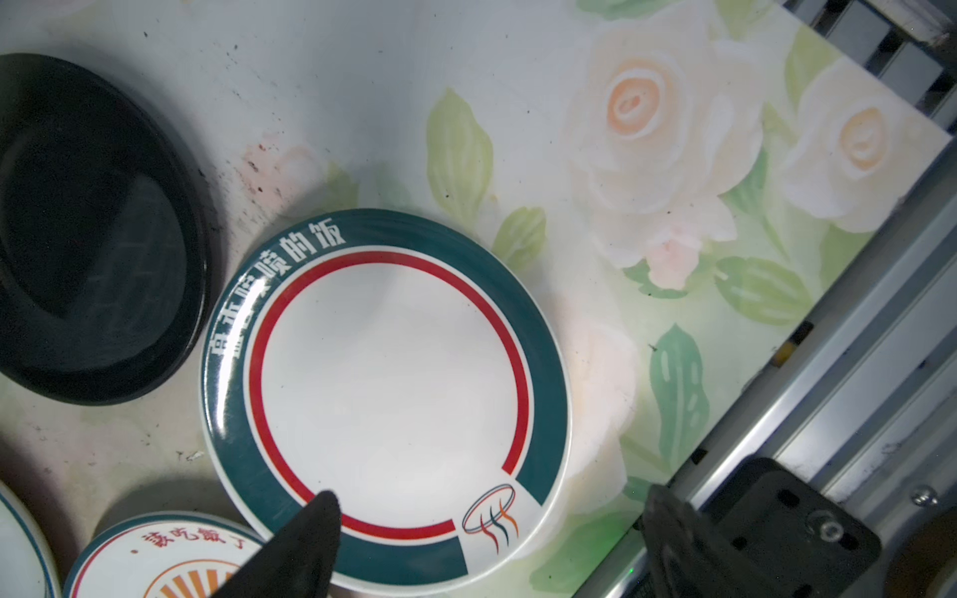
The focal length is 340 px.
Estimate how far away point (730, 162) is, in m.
0.15
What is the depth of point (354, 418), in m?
0.18
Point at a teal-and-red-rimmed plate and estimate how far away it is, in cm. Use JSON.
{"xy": [387, 387], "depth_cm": 17.8}
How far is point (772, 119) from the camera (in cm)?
14.4
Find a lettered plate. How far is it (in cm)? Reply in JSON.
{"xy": [161, 555], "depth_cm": 19.9}
